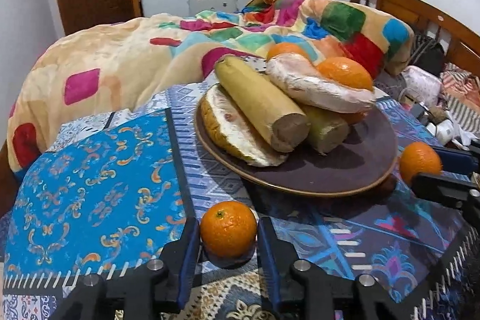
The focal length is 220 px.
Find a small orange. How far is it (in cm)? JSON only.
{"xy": [228, 228], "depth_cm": 11.1}
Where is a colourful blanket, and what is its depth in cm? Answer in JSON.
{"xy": [158, 57], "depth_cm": 40.2}
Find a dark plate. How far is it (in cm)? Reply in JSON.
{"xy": [353, 167], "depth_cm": 15.4}
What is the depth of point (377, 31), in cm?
41.6
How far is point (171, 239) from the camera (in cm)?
13.3
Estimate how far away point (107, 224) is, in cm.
13.9
